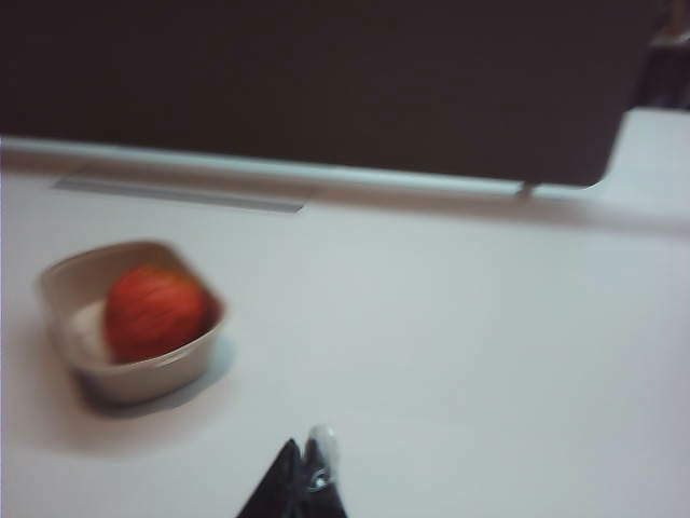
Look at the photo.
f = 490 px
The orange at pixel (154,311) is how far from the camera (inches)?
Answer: Around 14.2 in.
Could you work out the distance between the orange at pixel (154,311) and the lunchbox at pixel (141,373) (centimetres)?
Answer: Estimated: 5.0 cm.
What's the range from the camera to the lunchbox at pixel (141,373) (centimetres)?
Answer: 32.9 cm.
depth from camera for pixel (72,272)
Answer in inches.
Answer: I'd say 17.5 in.
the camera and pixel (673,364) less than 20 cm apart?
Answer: no
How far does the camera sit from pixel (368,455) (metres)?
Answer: About 0.325 m from the camera.
